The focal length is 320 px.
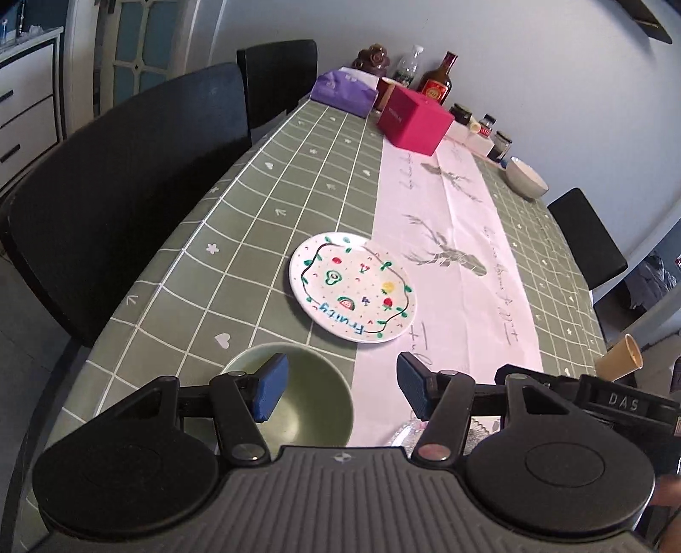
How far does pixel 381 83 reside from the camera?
69.4cm

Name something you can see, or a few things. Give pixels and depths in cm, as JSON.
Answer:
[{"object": "pale green bowl", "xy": [307, 398], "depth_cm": 23.6}, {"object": "cream bowl", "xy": [526, 179], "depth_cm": 74.4}, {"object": "fruit plate", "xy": [352, 292], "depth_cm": 34.0}]

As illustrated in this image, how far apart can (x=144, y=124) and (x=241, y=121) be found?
0.700 feet

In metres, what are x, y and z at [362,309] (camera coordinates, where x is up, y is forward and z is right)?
(-0.026, 0.331, 0.023)

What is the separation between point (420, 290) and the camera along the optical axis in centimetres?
38.9

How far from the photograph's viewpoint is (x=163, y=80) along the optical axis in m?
1.02

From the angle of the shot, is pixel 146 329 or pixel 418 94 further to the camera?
pixel 418 94

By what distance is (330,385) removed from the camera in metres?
0.23

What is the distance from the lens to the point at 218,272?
0.30 m

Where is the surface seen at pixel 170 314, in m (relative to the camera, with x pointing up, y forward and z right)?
(-0.026, 0.253, -0.151)

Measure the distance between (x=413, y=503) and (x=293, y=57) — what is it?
81.2cm

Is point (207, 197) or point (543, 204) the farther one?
point (543, 204)

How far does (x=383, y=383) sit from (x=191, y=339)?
0.591 ft

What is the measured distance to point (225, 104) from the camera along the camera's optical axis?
15.38 inches

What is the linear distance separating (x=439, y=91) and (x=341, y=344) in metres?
0.86

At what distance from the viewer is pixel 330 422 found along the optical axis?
0.22 meters

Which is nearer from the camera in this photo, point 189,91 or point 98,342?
point 98,342

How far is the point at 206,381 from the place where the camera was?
23.3 cm
